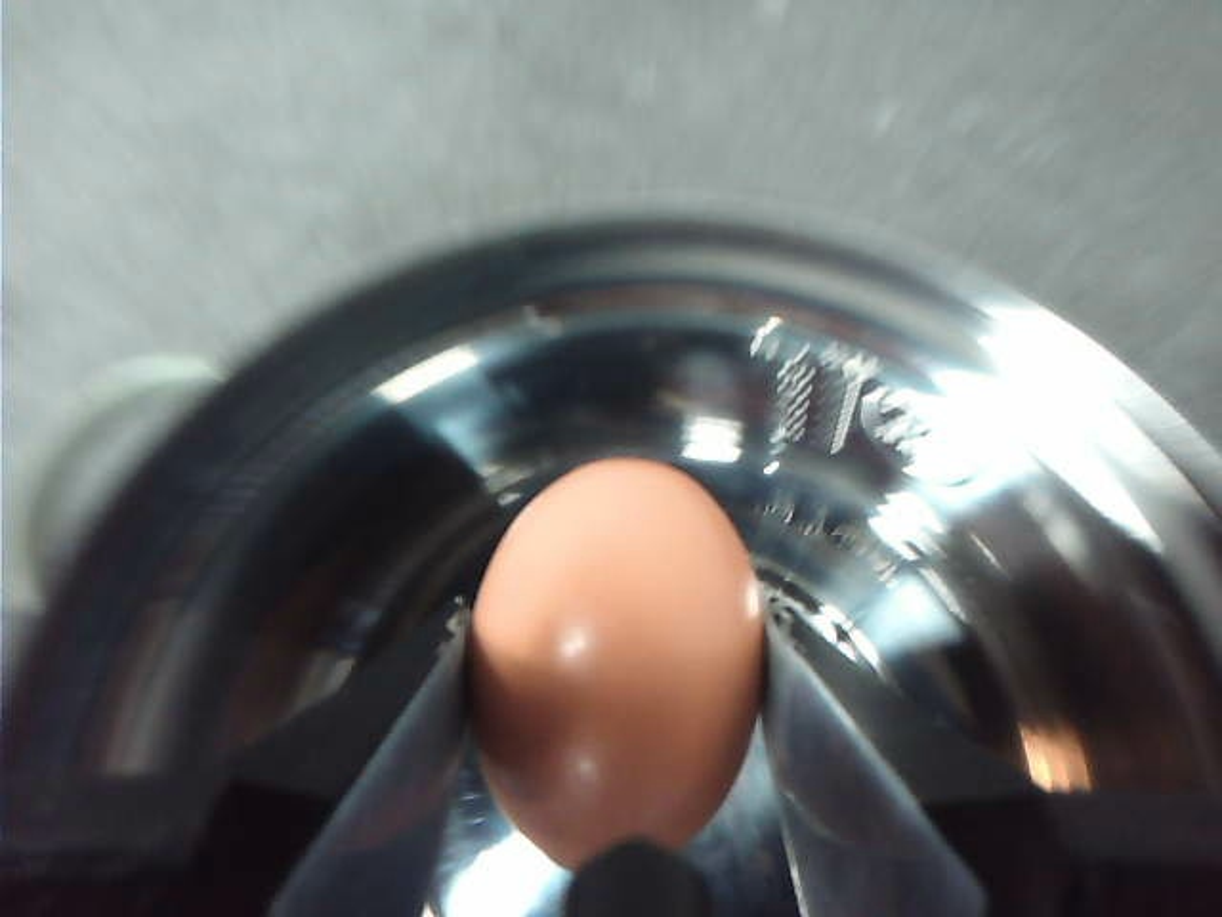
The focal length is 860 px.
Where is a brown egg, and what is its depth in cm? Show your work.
Location: (617, 629)
Endpoints: (470, 662), (762, 662)
Apparent size = 762 − 470 = 292 px
Real size ≈ 3.9 cm
Depth = focal length × real size ÷ apparent size = 860 × 3.9 ÷ 292 = 11.5 cm
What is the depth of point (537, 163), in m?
0.36
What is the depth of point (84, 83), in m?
0.41
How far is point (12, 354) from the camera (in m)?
0.35
